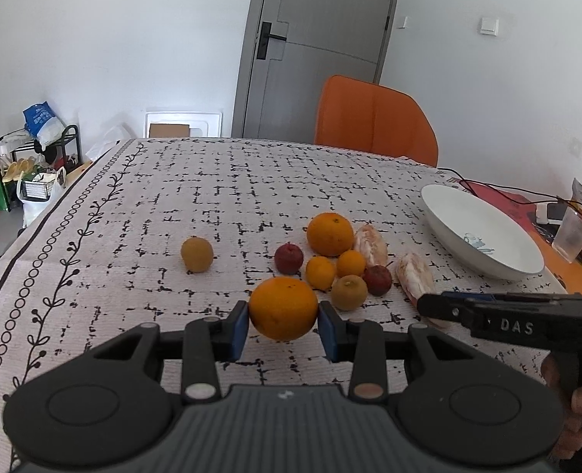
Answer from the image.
Depth-wise, of the surface at (x=191, y=56) and the surface at (x=195, y=142), the nearer is the surface at (x=195, y=142).
When the surface at (x=245, y=84) and the surface at (x=469, y=85) are compared by camera distance, the farther is the surface at (x=245, y=84).
The z-distance from the camera to the surface at (x=262, y=303) is 13.7 cm.
Of the surface at (x=133, y=298) and the surface at (x=278, y=462), the more distant from the viewpoint is the surface at (x=133, y=298).
The direct distance between the surface at (x=245, y=84) and the surface at (x=195, y=142) works out to 123.6 cm.
